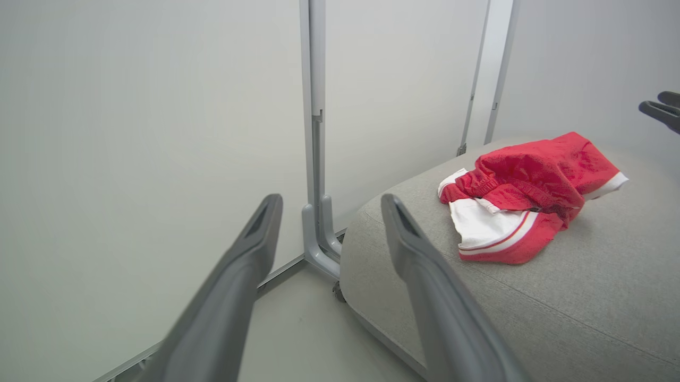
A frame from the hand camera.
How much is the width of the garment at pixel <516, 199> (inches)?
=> 5.8 inches
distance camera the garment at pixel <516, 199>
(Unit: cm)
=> 39.7 centimetres
